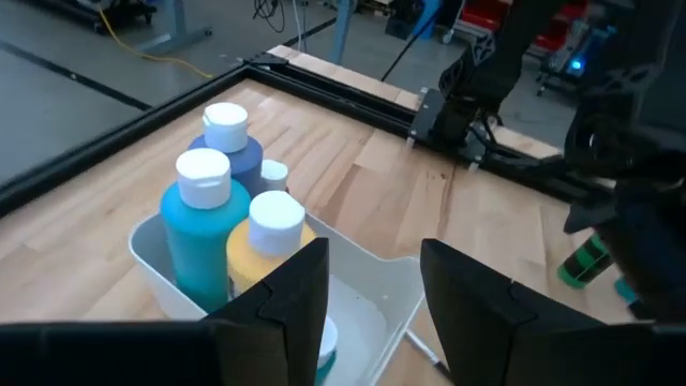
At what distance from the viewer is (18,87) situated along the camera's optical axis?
1786 millimetres

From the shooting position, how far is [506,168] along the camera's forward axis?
54.3 centimetres

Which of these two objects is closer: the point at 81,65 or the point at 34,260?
the point at 34,260

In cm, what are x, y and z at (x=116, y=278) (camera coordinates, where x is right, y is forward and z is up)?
(-19.8, 29.7, -7.1)

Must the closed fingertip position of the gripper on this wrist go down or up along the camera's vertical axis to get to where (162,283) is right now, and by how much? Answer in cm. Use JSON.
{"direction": "down", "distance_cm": 3.9}

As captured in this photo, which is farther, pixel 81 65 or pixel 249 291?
pixel 81 65

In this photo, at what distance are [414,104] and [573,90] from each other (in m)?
3.66

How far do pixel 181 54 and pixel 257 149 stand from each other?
2614 mm

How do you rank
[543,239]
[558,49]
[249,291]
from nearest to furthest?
[249,291] < [543,239] < [558,49]

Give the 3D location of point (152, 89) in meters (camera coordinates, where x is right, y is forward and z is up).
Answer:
(-1.136, 2.025, 0.627)

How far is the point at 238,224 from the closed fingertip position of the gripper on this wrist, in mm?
110

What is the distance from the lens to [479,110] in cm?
52.1

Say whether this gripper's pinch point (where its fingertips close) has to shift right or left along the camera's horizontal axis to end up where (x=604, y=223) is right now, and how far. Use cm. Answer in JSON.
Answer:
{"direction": "right", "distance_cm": 16.1}

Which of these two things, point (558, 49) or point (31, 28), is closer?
point (31, 28)

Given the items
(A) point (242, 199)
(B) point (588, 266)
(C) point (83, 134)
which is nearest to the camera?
(A) point (242, 199)

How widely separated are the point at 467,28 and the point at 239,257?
4480 mm

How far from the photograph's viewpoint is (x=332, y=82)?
0.63 metres

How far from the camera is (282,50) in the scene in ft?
2.38

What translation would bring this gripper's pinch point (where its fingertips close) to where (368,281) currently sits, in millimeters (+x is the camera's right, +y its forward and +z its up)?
(10, 211, -60)

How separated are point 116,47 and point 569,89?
3.98m

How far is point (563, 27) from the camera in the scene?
11.323 feet

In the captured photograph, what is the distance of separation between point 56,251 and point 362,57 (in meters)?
2.97

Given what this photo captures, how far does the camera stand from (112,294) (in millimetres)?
286

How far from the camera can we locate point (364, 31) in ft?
11.43

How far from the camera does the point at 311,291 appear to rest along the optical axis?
79mm

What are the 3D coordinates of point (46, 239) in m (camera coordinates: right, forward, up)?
(-0.269, 0.309, -0.039)

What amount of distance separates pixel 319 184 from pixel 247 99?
0.721 feet
